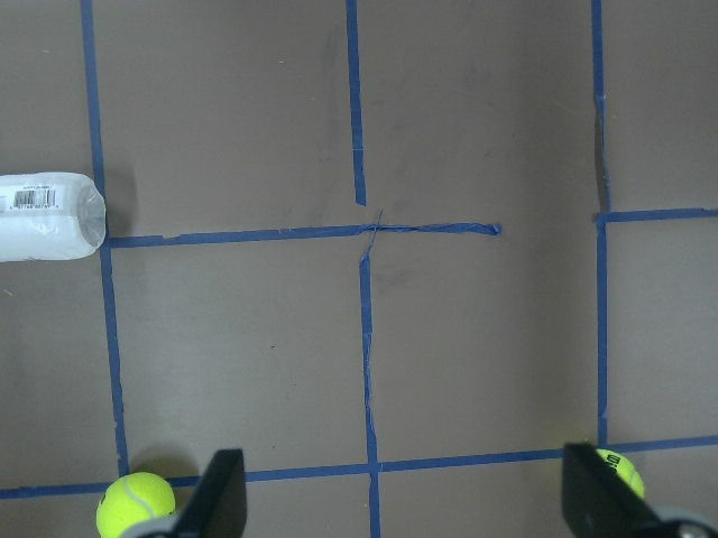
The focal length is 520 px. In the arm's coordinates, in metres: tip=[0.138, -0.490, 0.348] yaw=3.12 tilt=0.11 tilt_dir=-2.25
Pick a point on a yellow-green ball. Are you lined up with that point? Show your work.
Yellow-green ball: pixel (138, 498)
Going straight down, the gripper lands at: (353, 323)
Gap right in the image ≈ -0.196 m
Gap up in the image ≈ -0.143 m
Image right, in the arm's axes = (cos(yaw), sin(yaw)) = (cos(3.12), sin(3.12)) = (-1.000, 0.022)
Image up, in the arm's axes = (-sin(yaw), cos(yaw)) = (-0.022, -1.000)
Move = gap right × image right + gap up × image up = -0.196 × (-1.000, 0.022) + (-0.143) × (-0.022, -1.000) = (0.199, 0.139) m
Goal = tip + move = (0.138, -0.490) + (0.199, 0.139) = (0.337, -0.351) m
Distance to move = √(0.199² + 0.139²) = 0.243 m
Lined up (within 0.02 m)? 0.243 ≥ 0.02, so no
